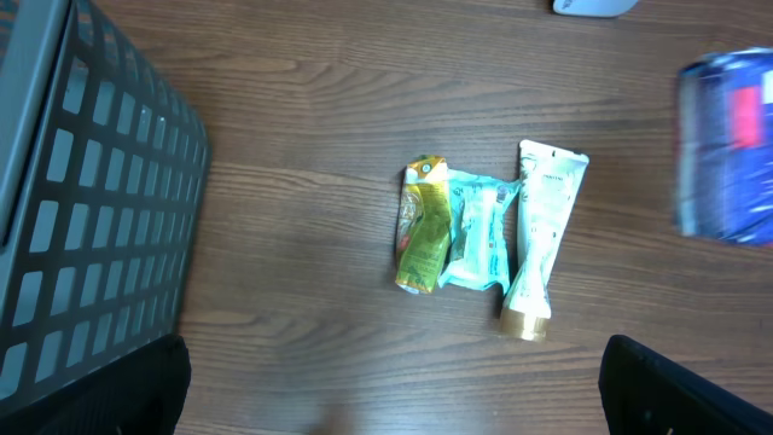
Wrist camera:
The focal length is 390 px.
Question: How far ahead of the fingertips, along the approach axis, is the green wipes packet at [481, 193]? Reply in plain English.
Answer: The fingertips would draw even with the green wipes packet at [481, 193] after a forward move of 0.302 m.

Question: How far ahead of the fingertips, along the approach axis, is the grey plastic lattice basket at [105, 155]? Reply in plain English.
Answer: Measured along the approach axis, the fingertips are short of the grey plastic lattice basket by 0.152 m.

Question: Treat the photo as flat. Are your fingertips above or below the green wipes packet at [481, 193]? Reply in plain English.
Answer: The fingertips appear below the green wipes packet at [481, 193] in the photo.

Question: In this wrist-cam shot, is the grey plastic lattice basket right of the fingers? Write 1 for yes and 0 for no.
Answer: 0

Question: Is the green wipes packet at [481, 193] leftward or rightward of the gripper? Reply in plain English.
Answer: To line up with the green wipes packet at [481, 193], the gripper must shift right.

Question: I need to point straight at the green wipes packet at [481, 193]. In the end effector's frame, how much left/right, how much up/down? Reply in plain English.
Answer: The alignment correction needed for the green wipes packet at [481, 193] in the gripper's frame is 0.095 m right and 0.082 m down.

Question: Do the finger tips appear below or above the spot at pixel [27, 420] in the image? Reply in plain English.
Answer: The finger tips appear above the spot at pixel [27, 420] in the image.

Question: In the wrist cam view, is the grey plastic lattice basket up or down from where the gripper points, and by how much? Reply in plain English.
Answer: To line the gripper up with the grey plastic lattice basket in its own frame, it must move 0.005 m up.

